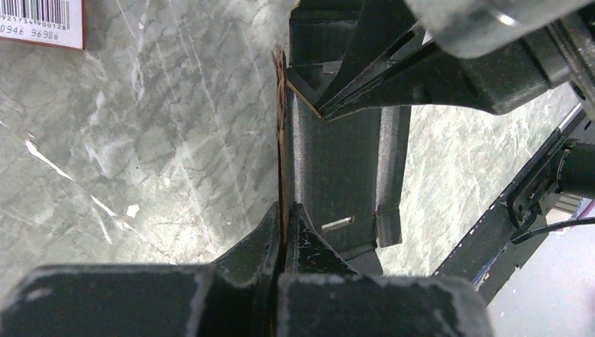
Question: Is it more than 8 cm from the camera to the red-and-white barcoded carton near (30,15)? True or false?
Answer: True

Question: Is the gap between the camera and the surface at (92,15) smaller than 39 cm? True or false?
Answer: True

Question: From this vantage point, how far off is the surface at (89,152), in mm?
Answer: ~183 mm

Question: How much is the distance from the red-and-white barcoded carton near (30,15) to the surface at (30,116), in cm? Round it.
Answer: ~5 cm

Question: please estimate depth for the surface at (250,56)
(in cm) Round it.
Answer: ~21 cm

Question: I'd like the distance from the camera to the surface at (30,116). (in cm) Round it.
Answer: ~17 cm

